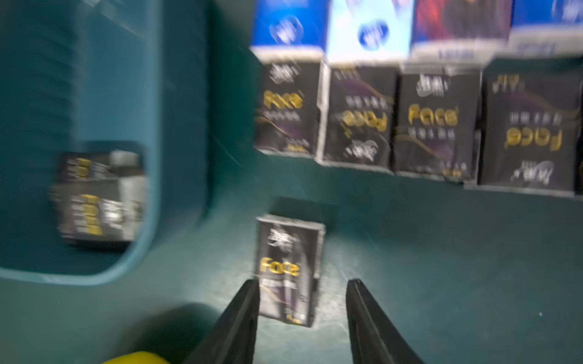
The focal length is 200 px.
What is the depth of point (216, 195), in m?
0.18
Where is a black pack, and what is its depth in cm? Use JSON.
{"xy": [434, 137], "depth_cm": 12.5}
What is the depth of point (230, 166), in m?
0.17
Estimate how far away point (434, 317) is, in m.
0.14
